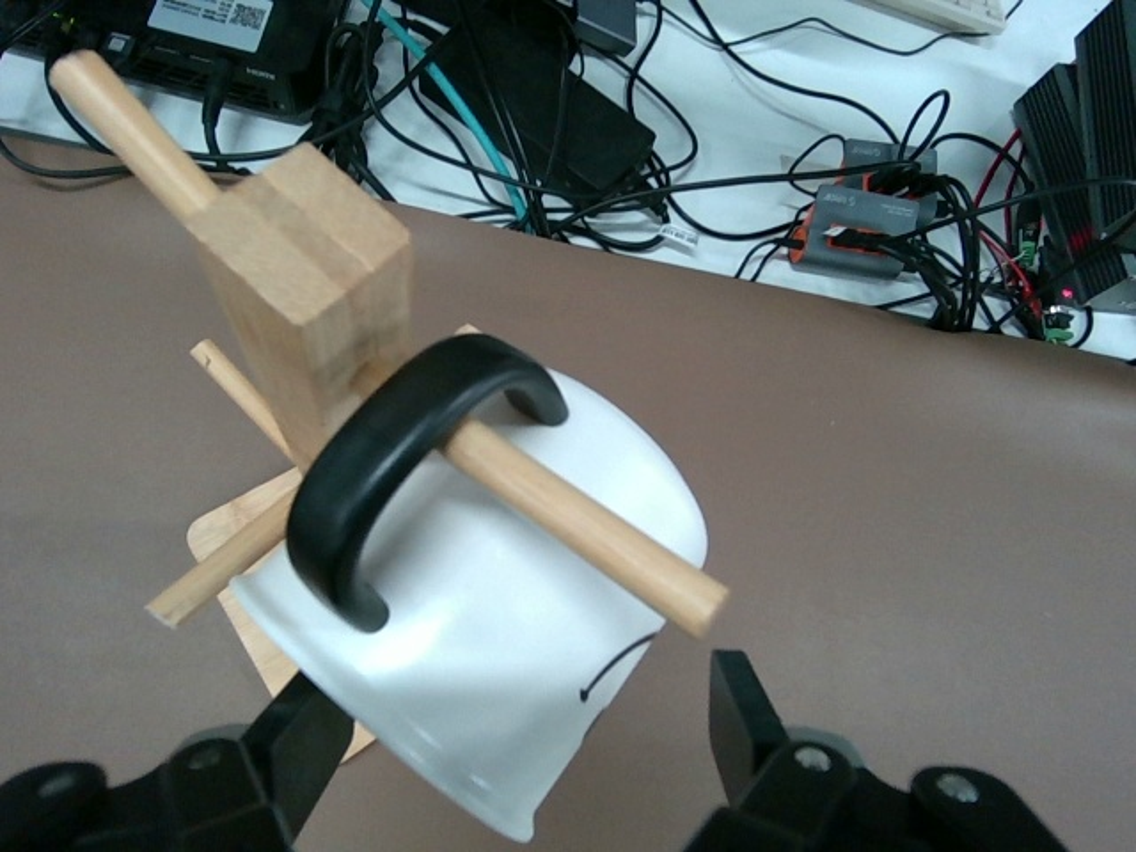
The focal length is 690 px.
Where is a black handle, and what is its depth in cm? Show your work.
Location: (439, 386)
Opposite edges: (309, 586), (516, 350)
Apparent span = √((516 - 309)² + (586 - 350)²) = 314 px
Real span ≈ 5.6 cm
Distance = focal length × real span / apparent span = 690 × 5.6 / 314 = 12.3 cm
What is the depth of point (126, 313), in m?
0.440
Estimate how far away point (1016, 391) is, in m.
0.585
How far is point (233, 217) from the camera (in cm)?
10.6
